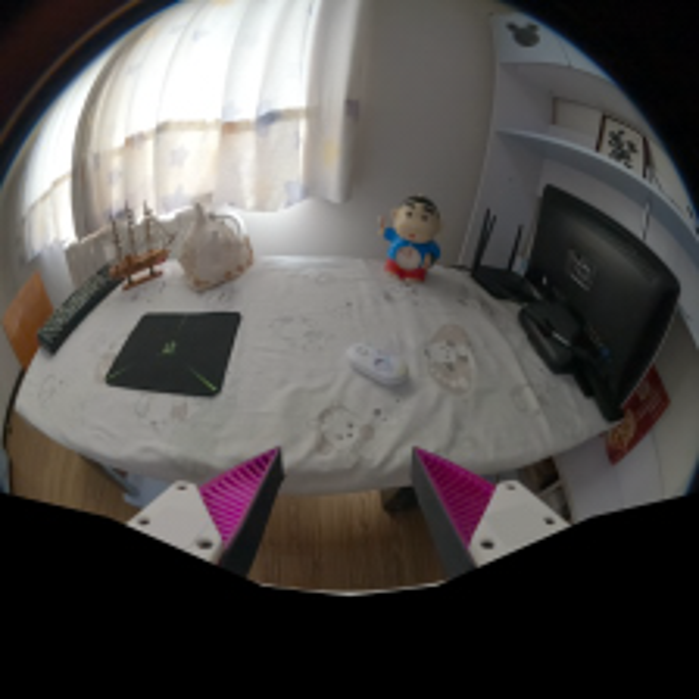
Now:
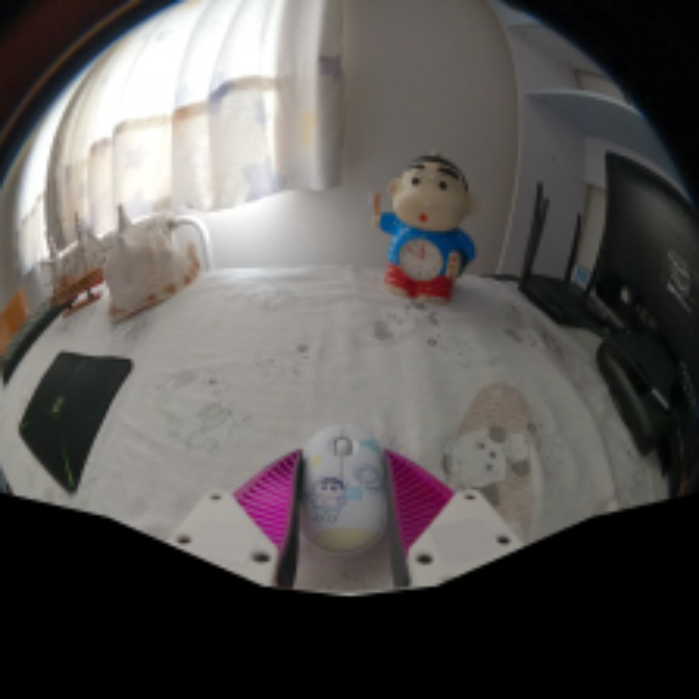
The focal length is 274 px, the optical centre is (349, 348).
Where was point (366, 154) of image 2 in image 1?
[390, 174]
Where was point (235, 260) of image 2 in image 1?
[281, 252]
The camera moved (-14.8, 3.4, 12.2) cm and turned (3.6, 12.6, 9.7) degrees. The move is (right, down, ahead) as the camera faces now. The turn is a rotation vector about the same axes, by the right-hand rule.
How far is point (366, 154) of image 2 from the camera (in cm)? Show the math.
In image 1: (390, 174)
Lens distortion: too large to triangulate
Depth ≈ 53.2 cm
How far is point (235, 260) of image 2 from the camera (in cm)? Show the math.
In image 1: (281, 252)
Lens distortion: too large to triangulate
Depth ≈ 70.9 cm
